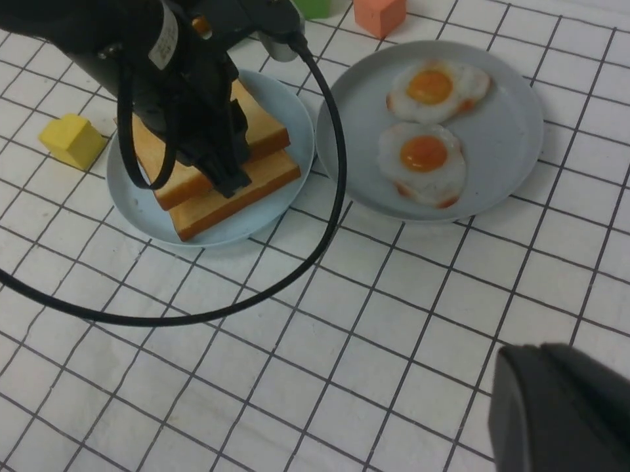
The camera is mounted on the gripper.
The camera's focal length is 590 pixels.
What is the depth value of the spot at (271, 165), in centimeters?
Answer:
50.7 cm
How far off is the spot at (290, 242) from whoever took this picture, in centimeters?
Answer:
49.3 cm
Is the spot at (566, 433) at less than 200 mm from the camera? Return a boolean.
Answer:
True
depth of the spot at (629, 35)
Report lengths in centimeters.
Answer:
54.6 cm
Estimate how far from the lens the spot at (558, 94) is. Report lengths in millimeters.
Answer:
527 mm
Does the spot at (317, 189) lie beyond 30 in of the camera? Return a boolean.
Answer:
False
